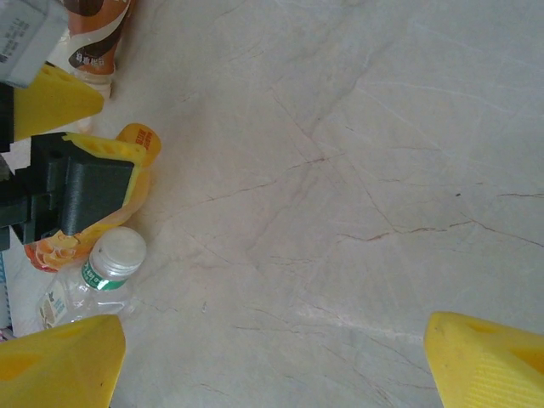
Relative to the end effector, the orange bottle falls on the left.
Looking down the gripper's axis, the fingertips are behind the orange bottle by 0.185 m.
